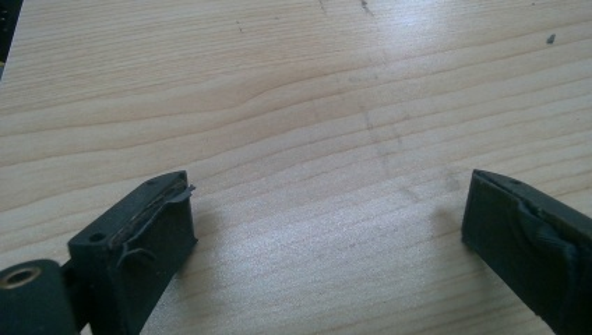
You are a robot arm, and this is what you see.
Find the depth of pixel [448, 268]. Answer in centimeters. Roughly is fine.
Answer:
I'd say 10cm.
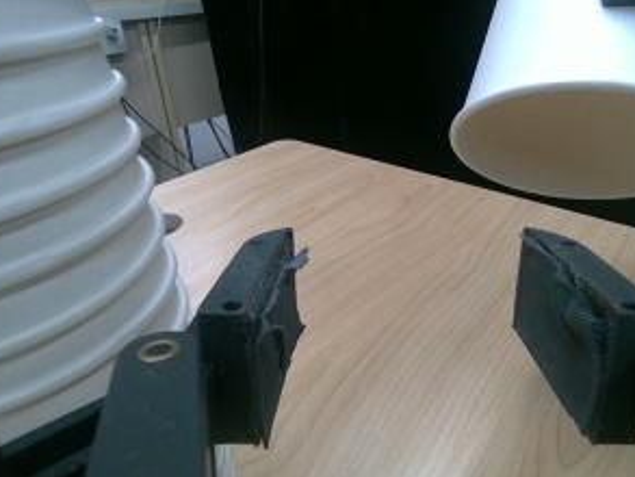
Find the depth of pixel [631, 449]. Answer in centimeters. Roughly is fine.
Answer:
I'd say 22cm.
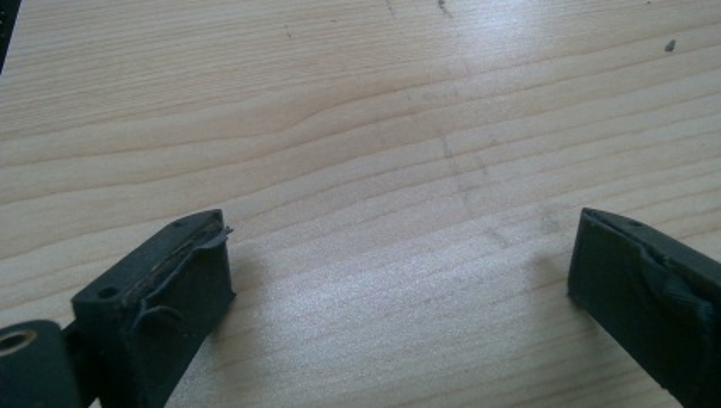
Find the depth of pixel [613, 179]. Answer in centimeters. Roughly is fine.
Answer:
I'd say 11cm.
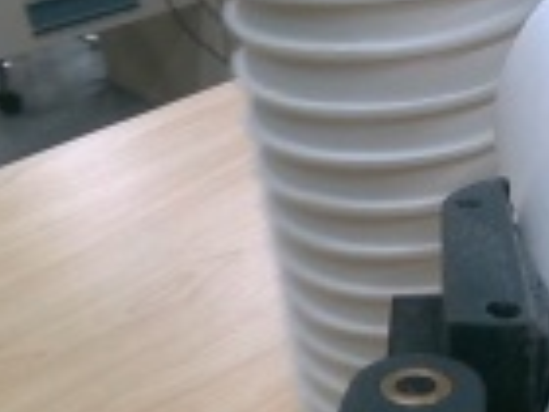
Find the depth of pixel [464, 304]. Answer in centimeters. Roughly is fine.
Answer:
I'd say 8cm.
